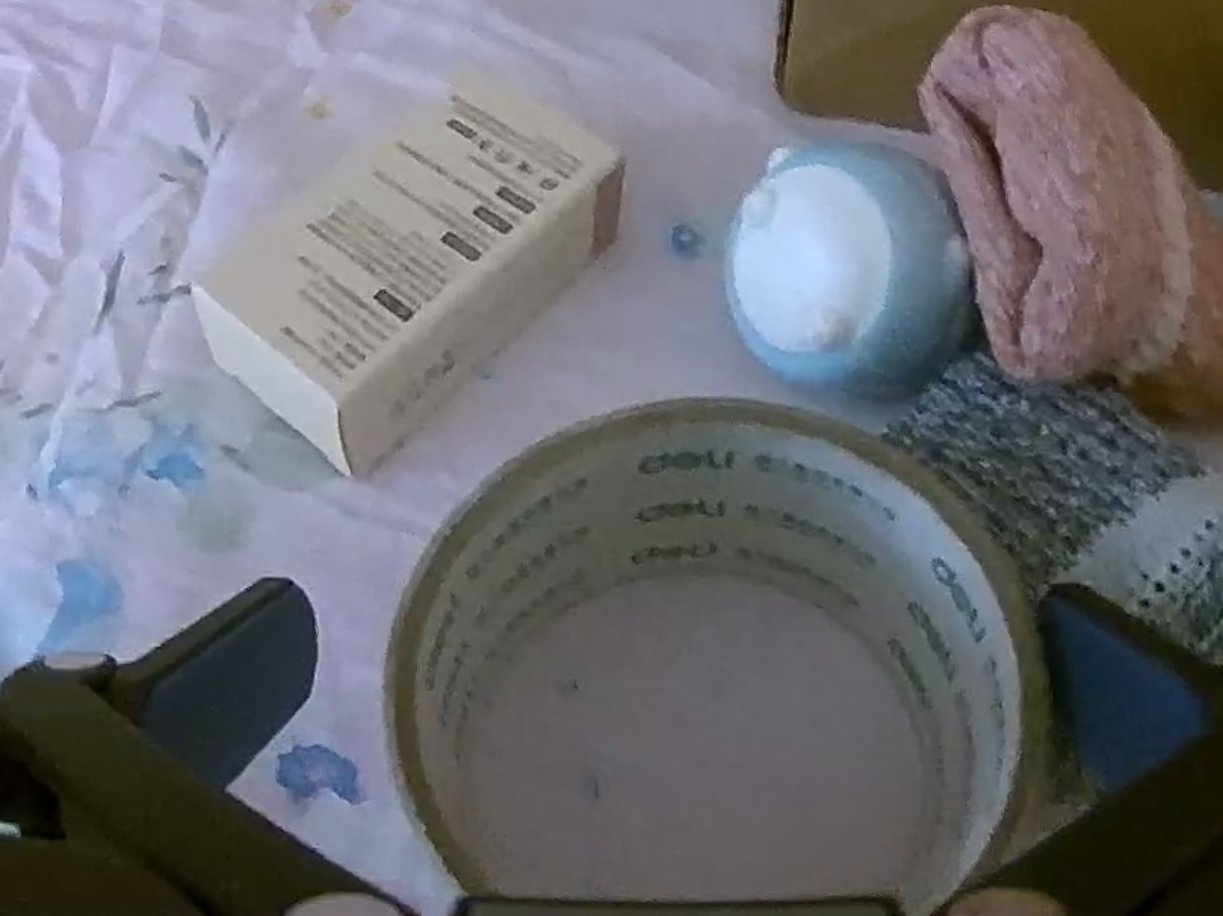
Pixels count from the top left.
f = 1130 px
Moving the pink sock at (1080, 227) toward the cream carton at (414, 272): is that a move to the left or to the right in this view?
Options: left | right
left
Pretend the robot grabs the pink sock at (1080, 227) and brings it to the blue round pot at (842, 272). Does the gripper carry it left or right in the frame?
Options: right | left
left
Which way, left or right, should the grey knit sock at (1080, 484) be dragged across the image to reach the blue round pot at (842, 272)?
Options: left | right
left
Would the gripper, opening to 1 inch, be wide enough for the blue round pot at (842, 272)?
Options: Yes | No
No
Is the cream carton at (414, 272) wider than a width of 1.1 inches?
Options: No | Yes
Yes
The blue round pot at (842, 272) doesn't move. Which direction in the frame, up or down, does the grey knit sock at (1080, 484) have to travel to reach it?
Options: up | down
up
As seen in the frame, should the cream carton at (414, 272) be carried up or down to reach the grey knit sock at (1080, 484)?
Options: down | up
down
